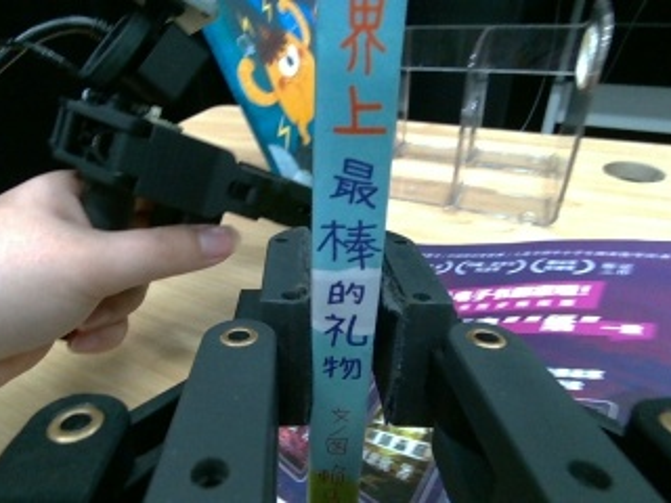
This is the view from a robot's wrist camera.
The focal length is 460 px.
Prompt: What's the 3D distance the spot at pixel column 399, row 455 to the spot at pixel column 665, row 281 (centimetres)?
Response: 14.8 centimetres

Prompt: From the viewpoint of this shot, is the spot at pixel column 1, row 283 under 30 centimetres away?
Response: Yes

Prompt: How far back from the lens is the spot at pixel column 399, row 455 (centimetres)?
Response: 17.0 centimetres

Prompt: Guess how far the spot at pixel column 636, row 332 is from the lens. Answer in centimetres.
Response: 19.5 centimetres

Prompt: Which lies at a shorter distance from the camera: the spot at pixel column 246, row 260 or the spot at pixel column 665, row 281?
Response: The spot at pixel column 665, row 281

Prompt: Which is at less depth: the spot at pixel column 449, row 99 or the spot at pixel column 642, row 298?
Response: The spot at pixel column 642, row 298

